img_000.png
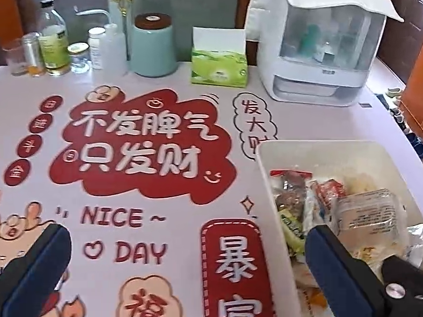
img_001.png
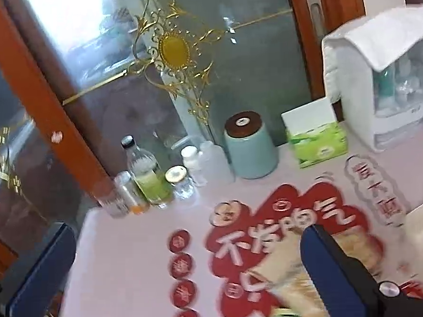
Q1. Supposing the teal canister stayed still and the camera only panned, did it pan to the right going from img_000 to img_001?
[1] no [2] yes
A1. [1] no

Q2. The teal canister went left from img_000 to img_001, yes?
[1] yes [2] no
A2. [2] no

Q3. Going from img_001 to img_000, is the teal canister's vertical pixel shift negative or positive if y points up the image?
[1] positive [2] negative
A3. [1] positive

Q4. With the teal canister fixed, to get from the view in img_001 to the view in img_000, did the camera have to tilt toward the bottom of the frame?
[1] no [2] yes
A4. [2] yes

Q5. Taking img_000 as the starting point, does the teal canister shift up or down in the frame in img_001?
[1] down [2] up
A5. [1] down

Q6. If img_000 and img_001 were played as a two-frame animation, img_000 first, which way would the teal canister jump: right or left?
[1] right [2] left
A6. [1] right

